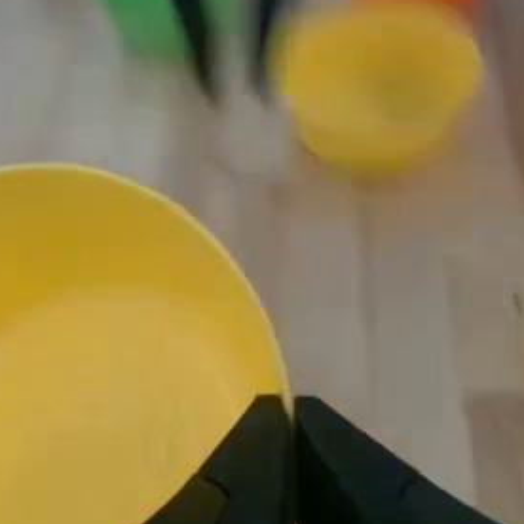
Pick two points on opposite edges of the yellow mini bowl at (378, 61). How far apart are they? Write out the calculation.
True size ≈ 11.4 cm
Edge pixels: (293, 118), (475, 47)
Size in the image = √((475 − 293)² + (118 − 47)²) = 195 px
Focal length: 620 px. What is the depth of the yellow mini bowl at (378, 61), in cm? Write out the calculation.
Depth = focal length × true size / size in the image = 620 × 11.4 / 195 = 36.2 cm
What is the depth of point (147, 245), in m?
0.13
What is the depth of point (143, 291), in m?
0.14
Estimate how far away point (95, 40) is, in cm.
47.8
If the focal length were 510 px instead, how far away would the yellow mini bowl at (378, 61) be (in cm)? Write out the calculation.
Depth = focal length × true size / size in the image = 510 × 11.4 / 195 = 29.8 cm
